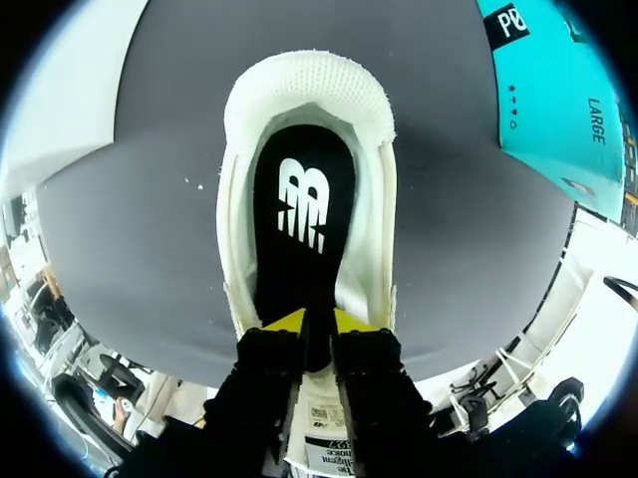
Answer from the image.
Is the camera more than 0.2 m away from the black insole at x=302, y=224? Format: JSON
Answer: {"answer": false}
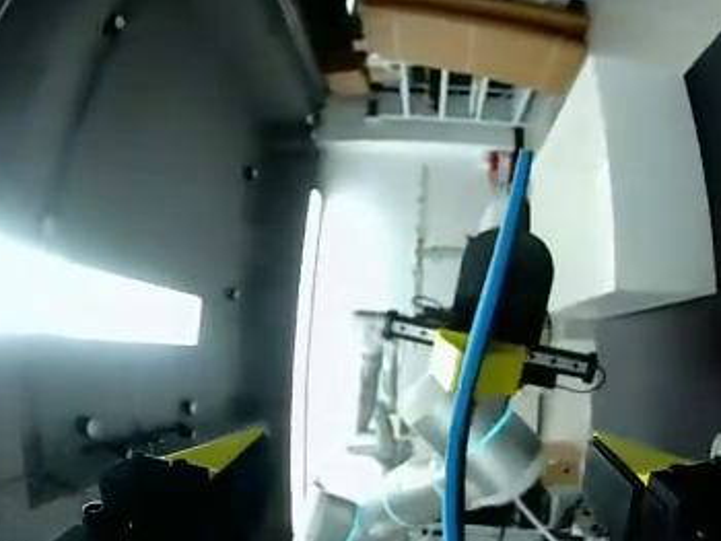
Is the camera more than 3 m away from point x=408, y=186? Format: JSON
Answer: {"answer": true}
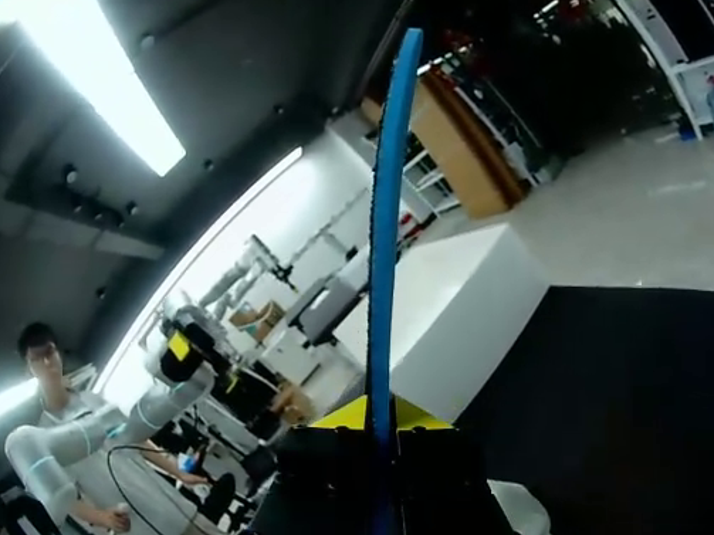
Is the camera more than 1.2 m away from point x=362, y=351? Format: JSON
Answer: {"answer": false}
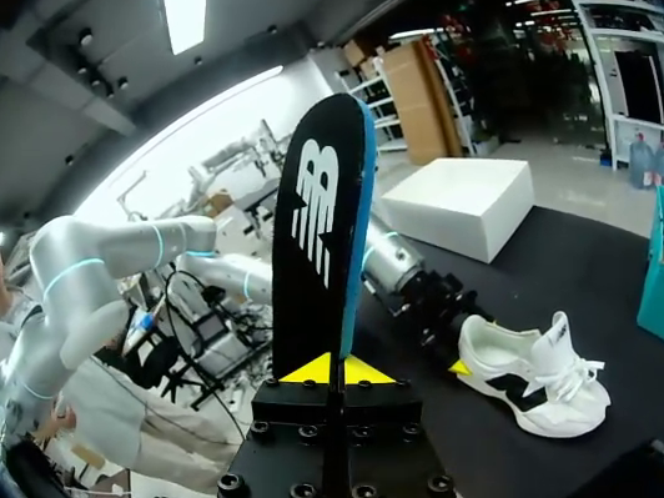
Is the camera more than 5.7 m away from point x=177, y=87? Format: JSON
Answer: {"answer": false}
